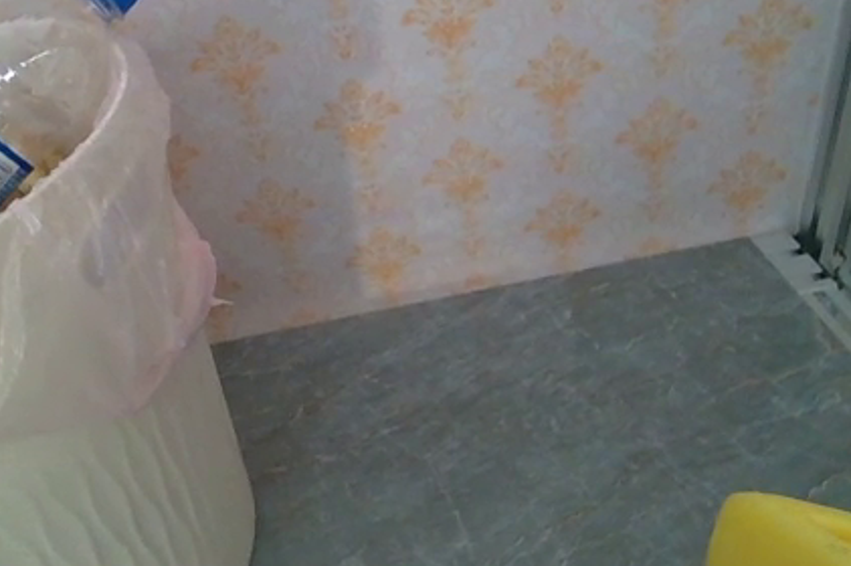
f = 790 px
Fingertips: closer than 10 centimetres to the bin near x=63, y=504?
nope
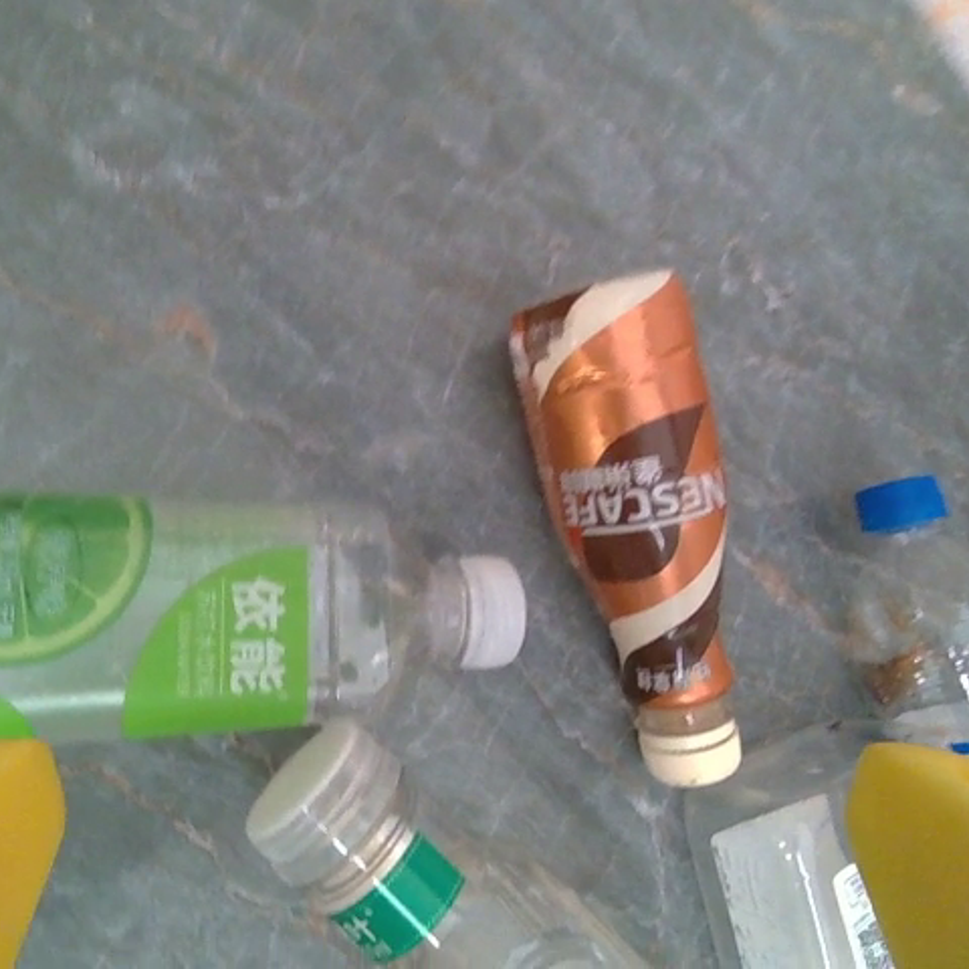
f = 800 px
Fingertips: closer than 10 centimetres to the brown coffee bottle near x=632, y=525?
nope
